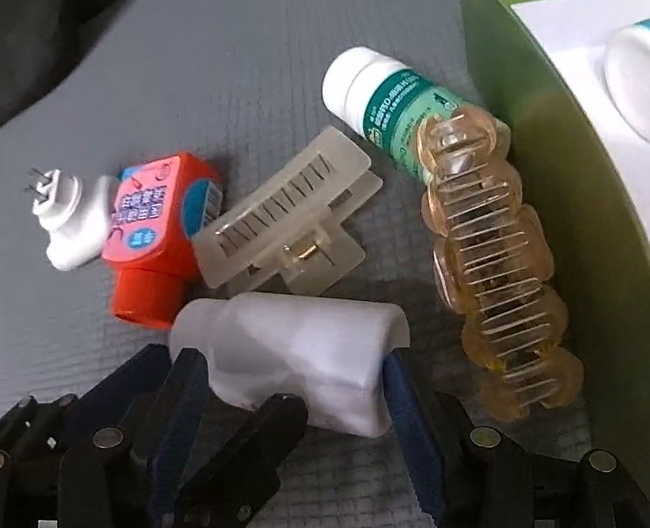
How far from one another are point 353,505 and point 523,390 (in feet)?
0.225

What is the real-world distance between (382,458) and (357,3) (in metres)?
0.254

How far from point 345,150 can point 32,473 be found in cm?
15.5

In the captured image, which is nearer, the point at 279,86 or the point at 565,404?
the point at 565,404

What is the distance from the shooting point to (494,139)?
0.129 metres

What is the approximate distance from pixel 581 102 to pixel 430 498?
6.81 inches

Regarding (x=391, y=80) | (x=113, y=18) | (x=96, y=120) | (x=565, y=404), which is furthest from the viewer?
(x=113, y=18)

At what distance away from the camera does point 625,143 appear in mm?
142

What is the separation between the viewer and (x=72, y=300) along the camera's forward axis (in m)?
0.208

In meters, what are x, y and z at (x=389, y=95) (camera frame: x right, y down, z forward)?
(0.025, -0.063, 0.148)

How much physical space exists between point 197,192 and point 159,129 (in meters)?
0.092

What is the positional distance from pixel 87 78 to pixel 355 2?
25.9 centimetres

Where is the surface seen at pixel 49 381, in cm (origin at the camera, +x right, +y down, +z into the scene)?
(-15.2, 6.7, 19.2)

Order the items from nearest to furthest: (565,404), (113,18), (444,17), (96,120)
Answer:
(565,404) → (444,17) → (96,120) → (113,18)

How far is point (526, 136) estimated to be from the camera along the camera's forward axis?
0.433 ft

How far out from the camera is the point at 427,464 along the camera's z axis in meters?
0.077

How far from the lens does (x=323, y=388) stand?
11.6 centimetres

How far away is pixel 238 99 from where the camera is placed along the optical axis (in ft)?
0.742

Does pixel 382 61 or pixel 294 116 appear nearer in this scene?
pixel 382 61

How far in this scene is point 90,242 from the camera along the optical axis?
0.203 meters

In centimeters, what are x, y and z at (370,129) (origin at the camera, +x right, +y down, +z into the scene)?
(1.8, -5.2, 15.7)

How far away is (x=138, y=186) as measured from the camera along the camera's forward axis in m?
0.183
